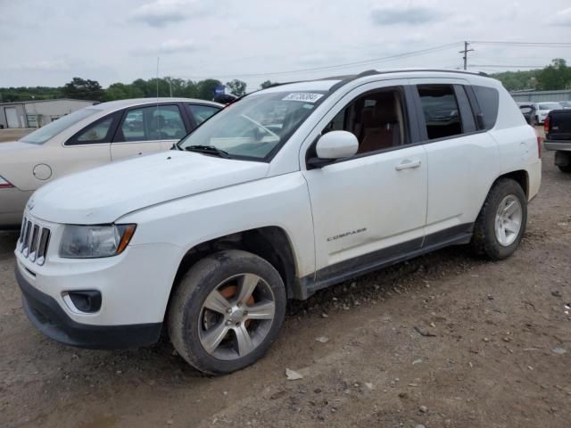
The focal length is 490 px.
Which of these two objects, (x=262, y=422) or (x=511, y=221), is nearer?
(x=262, y=422)

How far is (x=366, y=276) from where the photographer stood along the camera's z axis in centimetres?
459

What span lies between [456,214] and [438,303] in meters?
0.81

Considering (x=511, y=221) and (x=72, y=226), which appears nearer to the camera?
(x=72, y=226)

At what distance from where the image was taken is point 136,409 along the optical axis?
2.83 metres

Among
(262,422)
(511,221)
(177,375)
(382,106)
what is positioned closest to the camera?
(262,422)

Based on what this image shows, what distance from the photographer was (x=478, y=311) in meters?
3.85

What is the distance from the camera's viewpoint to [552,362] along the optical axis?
3.10m

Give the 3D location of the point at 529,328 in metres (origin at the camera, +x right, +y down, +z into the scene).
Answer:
(1.76, 0.83, 3.56)

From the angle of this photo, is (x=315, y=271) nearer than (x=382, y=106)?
Yes

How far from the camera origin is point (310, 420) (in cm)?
263

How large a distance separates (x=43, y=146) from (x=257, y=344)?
3834mm

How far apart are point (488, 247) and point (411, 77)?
5.89 ft

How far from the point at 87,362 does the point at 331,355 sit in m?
1.66

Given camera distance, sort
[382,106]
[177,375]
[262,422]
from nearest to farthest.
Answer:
[262,422]
[177,375]
[382,106]

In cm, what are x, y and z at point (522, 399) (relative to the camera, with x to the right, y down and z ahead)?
(131, 103, 273)

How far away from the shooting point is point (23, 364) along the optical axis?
336cm

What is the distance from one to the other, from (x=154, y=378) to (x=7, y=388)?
908 mm

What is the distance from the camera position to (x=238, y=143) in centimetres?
362

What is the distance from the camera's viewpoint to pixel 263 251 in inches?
131

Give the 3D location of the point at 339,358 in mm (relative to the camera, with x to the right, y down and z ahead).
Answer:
(354, 951, 3232)

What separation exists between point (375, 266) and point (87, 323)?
2106 millimetres

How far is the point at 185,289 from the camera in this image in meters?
2.83
